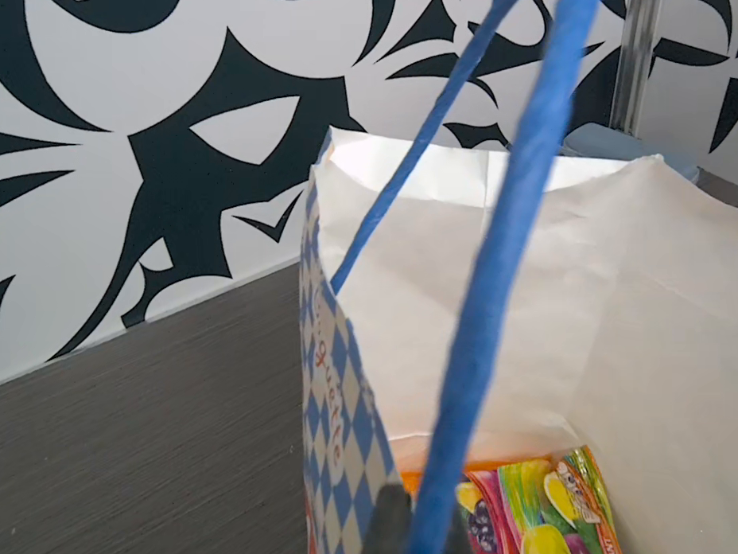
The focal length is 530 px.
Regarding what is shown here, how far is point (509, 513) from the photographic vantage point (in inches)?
12.33

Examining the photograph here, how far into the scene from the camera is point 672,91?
2.485 ft

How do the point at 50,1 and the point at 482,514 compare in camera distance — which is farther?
the point at 50,1

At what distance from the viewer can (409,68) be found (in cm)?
62.4

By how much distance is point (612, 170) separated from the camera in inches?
9.23

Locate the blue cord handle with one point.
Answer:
(505, 217)

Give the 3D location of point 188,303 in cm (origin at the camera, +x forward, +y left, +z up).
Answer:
(63.3, 20.3, -2.4)

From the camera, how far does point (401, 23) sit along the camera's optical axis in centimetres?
59.0

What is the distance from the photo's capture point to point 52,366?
0.553 m

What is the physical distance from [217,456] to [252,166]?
0.282m

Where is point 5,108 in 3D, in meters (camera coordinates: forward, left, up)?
(0.464, 0.305, 0.135)

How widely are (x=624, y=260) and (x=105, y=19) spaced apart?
45.7cm

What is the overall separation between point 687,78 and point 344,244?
0.755 m

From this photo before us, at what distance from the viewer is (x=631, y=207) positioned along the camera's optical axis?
0.247 meters

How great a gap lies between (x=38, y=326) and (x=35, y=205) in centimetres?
12.3

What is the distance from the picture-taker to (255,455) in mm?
457

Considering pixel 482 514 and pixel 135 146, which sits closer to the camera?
pixel 482 514

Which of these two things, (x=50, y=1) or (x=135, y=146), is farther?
(x=135, y=146)
